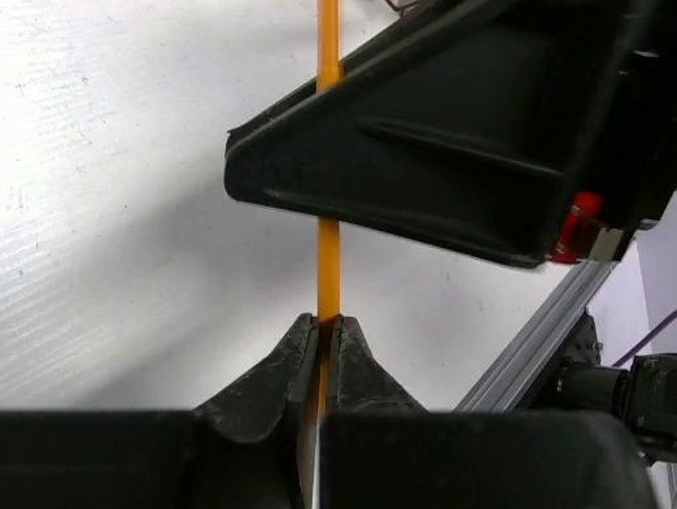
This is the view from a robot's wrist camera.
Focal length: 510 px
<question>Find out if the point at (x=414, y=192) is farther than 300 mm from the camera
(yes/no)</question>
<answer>no</answer>
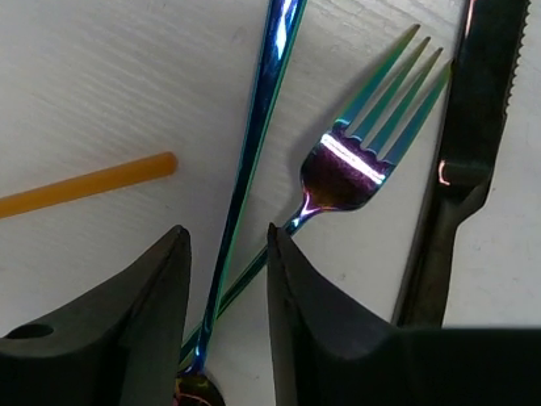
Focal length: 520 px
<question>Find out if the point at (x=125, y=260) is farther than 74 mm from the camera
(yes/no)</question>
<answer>yes</answer>
